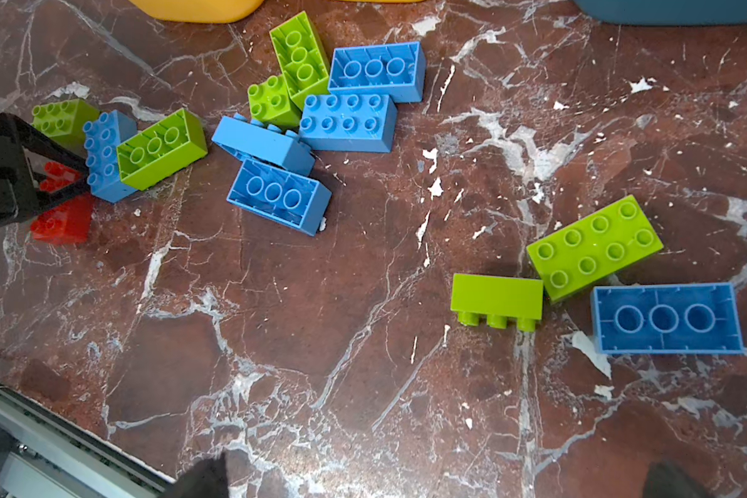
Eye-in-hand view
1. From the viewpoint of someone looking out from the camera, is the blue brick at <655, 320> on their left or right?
right
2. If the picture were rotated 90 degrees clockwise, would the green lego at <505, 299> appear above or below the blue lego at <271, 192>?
below
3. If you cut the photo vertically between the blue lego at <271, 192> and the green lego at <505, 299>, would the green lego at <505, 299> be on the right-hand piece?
yes
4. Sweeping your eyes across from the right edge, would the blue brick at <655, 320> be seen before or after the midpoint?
before
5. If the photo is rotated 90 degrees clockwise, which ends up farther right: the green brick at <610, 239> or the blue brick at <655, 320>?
the green brick
